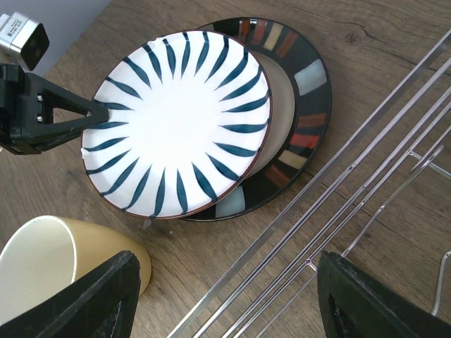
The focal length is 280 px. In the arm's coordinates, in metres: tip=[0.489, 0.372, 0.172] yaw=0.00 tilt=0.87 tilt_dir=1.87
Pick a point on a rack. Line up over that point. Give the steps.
Rack: pixel (325, 237)
Going straight down, the gripper lands at: (288, 274)
Gap right in the image ≈ 0.032 m
Gap up in the image ≈ 0.028 m
Image right, in the arm's axes = (cos(yaw), sin(yaw)) = (cos(0.00), sin(0.00)) = (1.000, 0.000)
Image up, in the arm's axes = (-sin(yaw), cos(yaw)) = (0.000, 1.000)
Move = gap right × image right + gap up × image up = 0.032 × (1.000, 0.000) + 0.028 × (0.000, 1.000) = (0.032, 0.028) m
Target = tip + move = (0.489, 0.372) + (0.032, 0.028) = (0.521, 0.400) m
Length of the move = √(0.032² + 0.028²) = 0.043 m
Lined up already (within 0.02 m)? 0.043 ≥ 0.02, so no
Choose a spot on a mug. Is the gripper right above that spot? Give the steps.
Mug: pixel (52, 251)
Going straight down, the gripper lands at: (288, 274)
Gap right in the image ≈ -0.187 m
Gap up in the image ≈ 0.016 m
Image right, in the arm's axes = (cos(yaw), sin(yaw)) = (cos(0.00), sin(0.00)) = (1.000, 0.000)
Image up, in the arm's axes = (-sin(yaw), cos(yaw)) = (0.000, 1.000)
Move = gap right × image right + gap up × image up = -0.187 × (1.000, 0.000) + 0.016 × (0.000, 1.000) = (-0.187, 0.016) m
Target = tip + move = (0.489, 0.372) + (-0.187, 0.016) = (0.302, 0.388) m
Length of the move = √((-0.187)² + 0.016²) = 0.188 m
Lined up (within 0.02 m)? 0.188 ≥ 0.02, so no
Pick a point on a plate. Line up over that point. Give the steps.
Plate: pixel (187, 98)
Going straight down, the gripper lands at: (288, 274)
Gap right in the image ≈ -0.088 m
Gap up in the image ≈ 0.174 m
Image right, in the arm's axes = (cos(yaw), sin(yaw)) = (cos(0.00), sin(0.00)) = (1.000, 0.000)
Image up, in the arm's axes = (-sin(yaw), cos(yaw)) = (0.000, 1.000)
Move = gap right × image right + gap up × image up = -0.088 × (1.000, 0.000) + 0.174 × (0.000, 1.000) = (-0.088, 0.174) m
Target = tip + move = (0.489, 0.372) + (-0.088, 0.174) = (0.401, 0.546) m
Length of the move = √((-0.088)² + 0.174²) = 0.195 m
Lined up already (within 0.02 m)? 0.195 ≥ 0.02, so no
